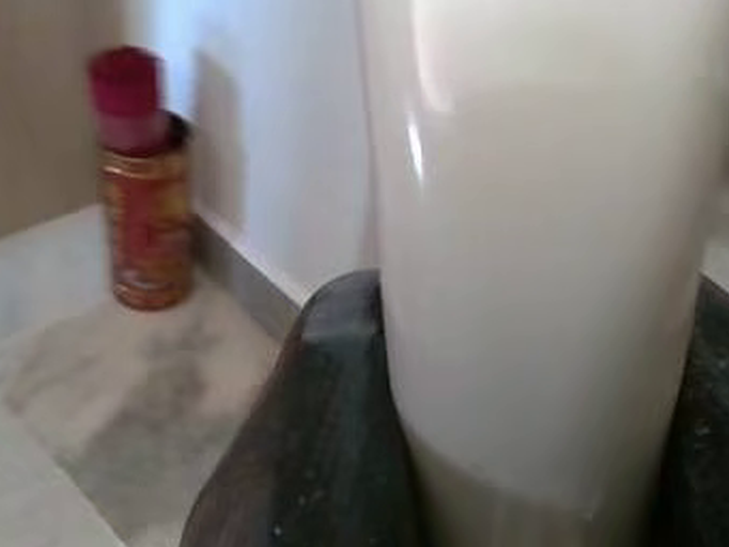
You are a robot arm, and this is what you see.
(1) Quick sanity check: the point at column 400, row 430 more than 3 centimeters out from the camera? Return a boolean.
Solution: True
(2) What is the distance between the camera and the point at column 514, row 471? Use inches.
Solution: I'd estimate 2.4 inches.
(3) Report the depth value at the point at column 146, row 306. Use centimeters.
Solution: 107.0 centimeters.
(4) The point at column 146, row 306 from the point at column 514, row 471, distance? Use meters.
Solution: Around 1.048 meters, point to point.
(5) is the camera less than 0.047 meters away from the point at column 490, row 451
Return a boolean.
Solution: False
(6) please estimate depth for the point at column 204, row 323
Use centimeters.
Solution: It's about 107.6 centimeters away.
